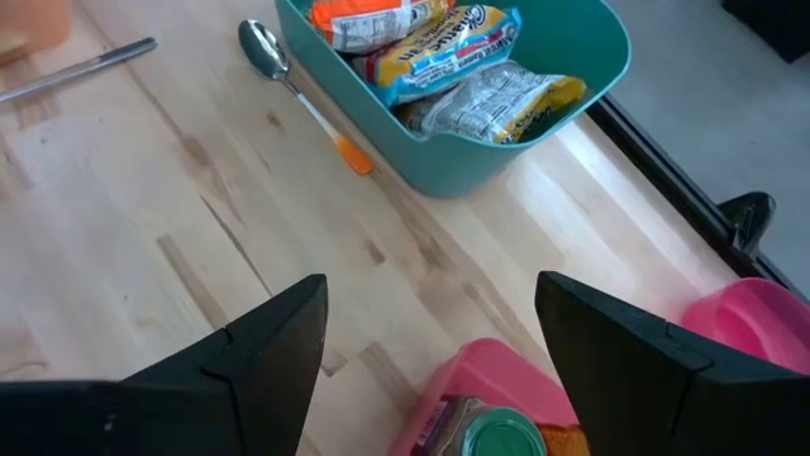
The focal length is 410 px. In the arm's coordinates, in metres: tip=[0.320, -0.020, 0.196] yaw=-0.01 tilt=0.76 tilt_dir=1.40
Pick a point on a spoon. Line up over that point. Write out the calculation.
Spoon: at (270, 53)
Spot straight below the gripper: (375, 359)
Gap right in the picture ≈ -0.100 m
Gap up in the picture ≈ 0.247 m
Picture right, in the arm's axes = (cos(yaw), sin(yaw)) = (cos(-0.01), sin(-0.01)) = (1.000, -0.010)
Picture up, in the arm's axes = (-sin(yaw), cos(yaw)) = (0.010, 1.000)
Move = gap right × picture right + gap up × picture up = -0.100 × (1.000, -0.010) + 0.247 × (0.010, 1.000) = (-0.098, 0.248) m
New position = tip + move = (0.320, -0.020) + (-0.098, 0.248) = (0.222, 0.228) m
Length of the move = √((-0.098)² + 0.248²) = 0.267 m
Lined up before moving (within 0.02 m)? 0.267 ≥ 0.02, so no
